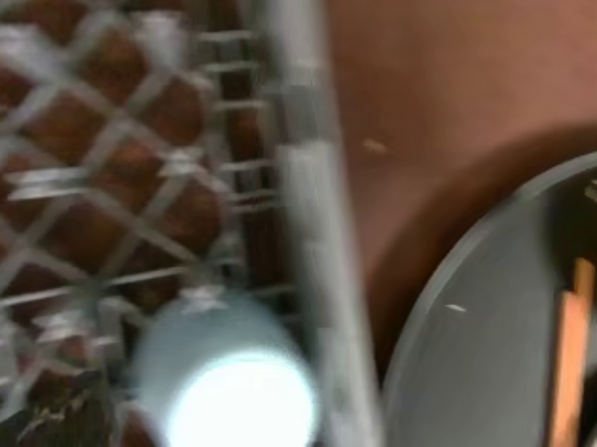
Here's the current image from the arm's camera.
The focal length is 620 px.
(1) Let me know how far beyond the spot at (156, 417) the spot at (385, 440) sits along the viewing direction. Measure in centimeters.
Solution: Approximately 9.1 cm.
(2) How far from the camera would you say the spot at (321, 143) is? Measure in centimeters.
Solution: Approximately 24.0 cm.
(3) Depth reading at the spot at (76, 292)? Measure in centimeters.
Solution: Approximately 31.8 cm.
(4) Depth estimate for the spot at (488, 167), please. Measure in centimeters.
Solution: Approximately 35.6 cm.
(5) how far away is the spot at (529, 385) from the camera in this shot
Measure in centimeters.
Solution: Approximately 36.7 cm.
